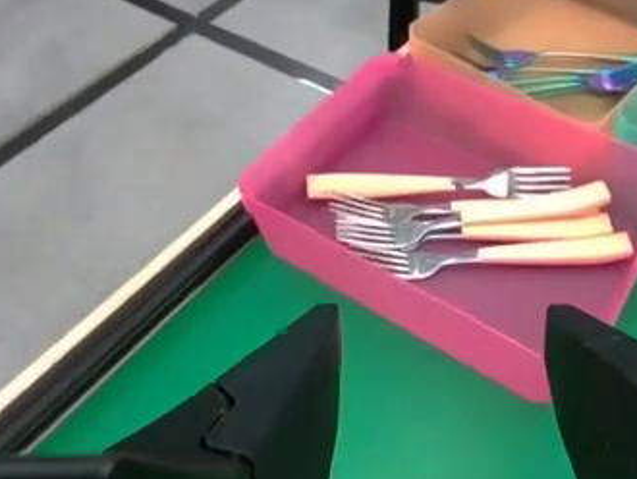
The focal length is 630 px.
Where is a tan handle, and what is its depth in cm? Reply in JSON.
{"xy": [609, 248], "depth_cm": 44.5}
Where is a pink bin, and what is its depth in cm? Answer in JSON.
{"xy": [412, 118], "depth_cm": 54.4}
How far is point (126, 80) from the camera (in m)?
1.953
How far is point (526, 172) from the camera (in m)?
0.485
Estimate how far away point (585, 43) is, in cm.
62.9
